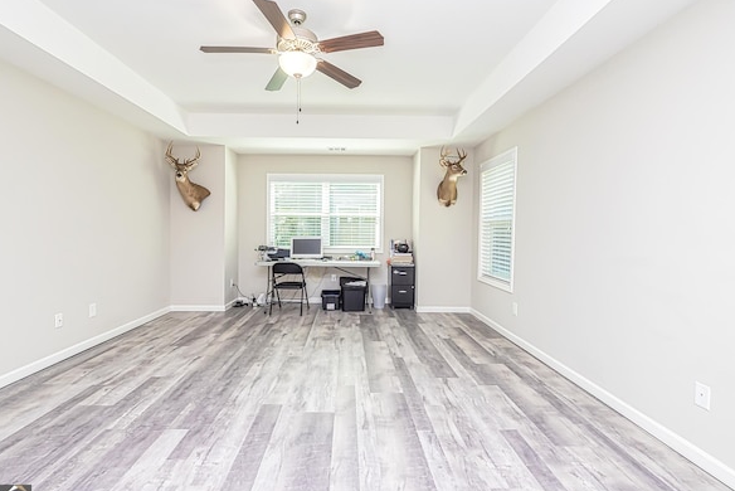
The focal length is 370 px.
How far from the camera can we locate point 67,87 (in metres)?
3.14

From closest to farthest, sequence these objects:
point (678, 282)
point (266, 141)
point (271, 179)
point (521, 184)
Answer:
point (678, 282) < point (521, 184) < point (266, 141) < point (271, 179)

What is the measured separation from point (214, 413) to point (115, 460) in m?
0.59

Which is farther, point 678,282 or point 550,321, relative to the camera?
point 550,321

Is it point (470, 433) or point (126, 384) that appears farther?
point (126, 384)

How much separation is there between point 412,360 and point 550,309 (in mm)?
1313

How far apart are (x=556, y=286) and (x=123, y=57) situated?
4.28 metres

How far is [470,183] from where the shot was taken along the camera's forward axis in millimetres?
5489

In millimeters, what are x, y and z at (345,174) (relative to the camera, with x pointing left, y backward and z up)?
(360, -5977, 1141)

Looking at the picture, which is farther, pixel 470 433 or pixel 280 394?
pixel 280 394

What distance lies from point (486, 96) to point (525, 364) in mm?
2564

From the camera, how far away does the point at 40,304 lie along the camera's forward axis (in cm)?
300

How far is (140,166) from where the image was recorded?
4.47 meters

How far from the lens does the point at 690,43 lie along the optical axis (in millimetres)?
2043

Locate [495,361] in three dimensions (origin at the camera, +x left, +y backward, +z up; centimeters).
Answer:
(-115, -344, -105)

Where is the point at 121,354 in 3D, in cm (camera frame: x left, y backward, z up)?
(231, -344, -102)

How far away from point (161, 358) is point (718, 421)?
12.7ft

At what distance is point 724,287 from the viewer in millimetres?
1855

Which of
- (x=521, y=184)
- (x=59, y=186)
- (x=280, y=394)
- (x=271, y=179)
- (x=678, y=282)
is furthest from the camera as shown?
(x=271, y=179)

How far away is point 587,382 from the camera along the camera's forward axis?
9.33ft

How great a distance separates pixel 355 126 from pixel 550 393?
359 cm

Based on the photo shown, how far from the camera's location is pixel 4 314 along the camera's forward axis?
2.66 metres

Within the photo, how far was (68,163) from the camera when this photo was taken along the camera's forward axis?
3.28m
